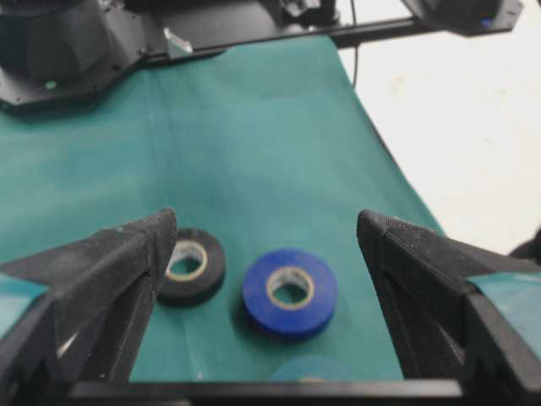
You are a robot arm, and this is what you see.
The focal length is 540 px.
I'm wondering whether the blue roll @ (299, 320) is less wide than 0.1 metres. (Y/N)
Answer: Y
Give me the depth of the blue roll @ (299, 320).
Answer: 0.409 metres
